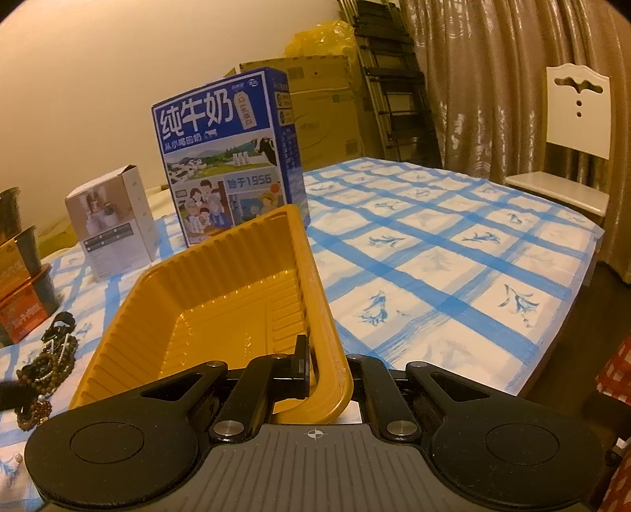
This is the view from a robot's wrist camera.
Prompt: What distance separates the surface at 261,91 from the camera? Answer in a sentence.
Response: The scene depth at the surface at 261,91 is 14.0 inches.

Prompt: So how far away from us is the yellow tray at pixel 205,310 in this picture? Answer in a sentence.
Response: The image puts the yellow tray at pixel 205,310 at a depth of 12.0 inches.

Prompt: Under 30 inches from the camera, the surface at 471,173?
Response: Nope

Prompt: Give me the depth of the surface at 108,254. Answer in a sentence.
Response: From where the picture was taken, the surface at 108,254 is about 17.8 inches away.

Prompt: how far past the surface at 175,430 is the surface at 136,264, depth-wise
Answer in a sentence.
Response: The extra depth of the surface at 136,264 over the surface at 175,430 is 16.9 inches.

